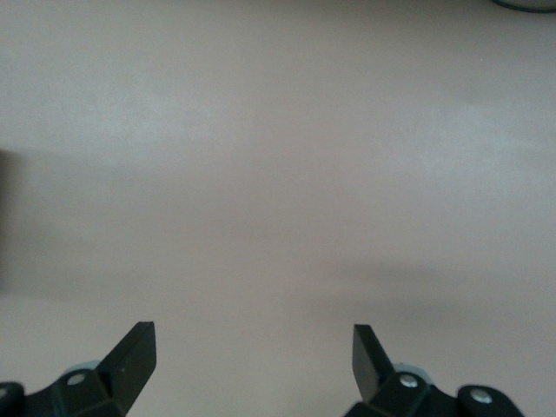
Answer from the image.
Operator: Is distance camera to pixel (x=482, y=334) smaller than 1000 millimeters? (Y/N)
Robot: Y
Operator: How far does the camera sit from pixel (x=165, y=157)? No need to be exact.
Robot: 555 millimeters.
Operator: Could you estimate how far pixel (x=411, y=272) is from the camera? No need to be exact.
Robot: It's about 582 millimeters away.
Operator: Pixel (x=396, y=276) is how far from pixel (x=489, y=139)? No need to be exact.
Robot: Straight line: 280 millimeters.
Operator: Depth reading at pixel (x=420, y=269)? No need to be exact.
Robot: 582 millimeters or so.
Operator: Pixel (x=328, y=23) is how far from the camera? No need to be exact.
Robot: I'd say 541 millimeters.
